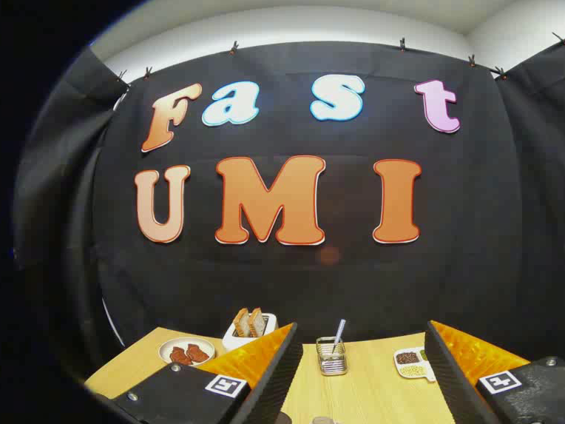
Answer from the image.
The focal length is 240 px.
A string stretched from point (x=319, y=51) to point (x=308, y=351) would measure 1.236 m.
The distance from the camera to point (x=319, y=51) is 0.771 m.
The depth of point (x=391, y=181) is 0.660 m.
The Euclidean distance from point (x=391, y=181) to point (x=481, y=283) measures 0.506 m.
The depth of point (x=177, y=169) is 0.828 m.
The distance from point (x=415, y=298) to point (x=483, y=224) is 0.368 m.
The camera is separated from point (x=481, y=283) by 0.564 m.
